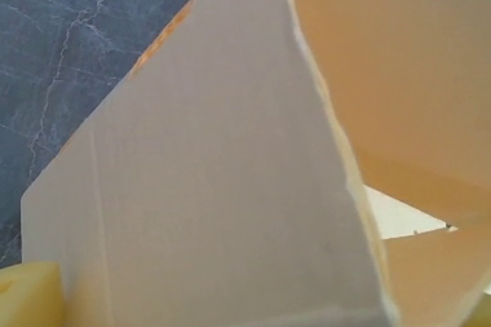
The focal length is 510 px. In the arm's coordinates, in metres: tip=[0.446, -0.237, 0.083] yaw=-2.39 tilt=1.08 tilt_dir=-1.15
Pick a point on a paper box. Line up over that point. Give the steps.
Paper box: at (406, 38)
Where the gripper would land: (86, 324)
Offset right in the image ~ 0.000 m
Offset up in the image ~ 0.022 m
Image right, in the arm's axes = (cos(yaw), sin(yaw)) = (cos(-2.39), sin(-2.39)) = (-0.731, -0.683)
Image up, in the arm's axes = (-sin(yaw), cos(yaw)) = (0.683, -0.731)
Move = offset right * image right + offset up * image up = 0.000 * (-0.731, -0.683) + 0.022 * (0.683, -0.731) = (0.015, -0.016) m
New position = tip + move = (0.446, -0.237) + (0.015, -0.016) = (0.461, -0.253) m
Length of the move = sqrt(0.015**2 + (-0.016)**2) = 0.022 m
Lined up before the move (within 0.02 m)? 0.022 >= 0.02, so no
